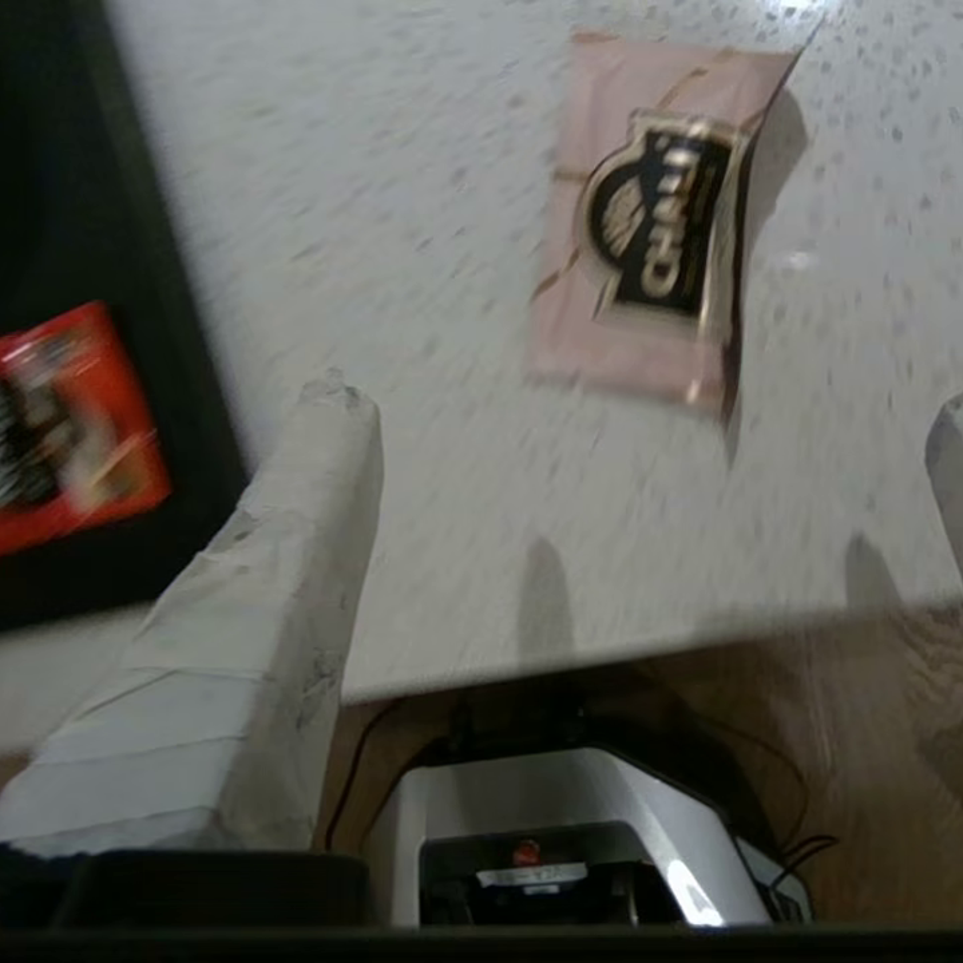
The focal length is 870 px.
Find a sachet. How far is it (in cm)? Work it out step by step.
Position in the image: (656, 221)
Edges: (549, 200), (743, 235)
Size in the image = sqrt((743 - 549)^2 + (235 - 200)^2) = 197 px
Physical size ≈ 5.2 cm
Depth = focal length * physical size / size in the image = 870 * 5.2 / 197 = 23.0 cm
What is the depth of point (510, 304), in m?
0.23
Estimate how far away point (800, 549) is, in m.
0.23
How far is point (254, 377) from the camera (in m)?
0.26
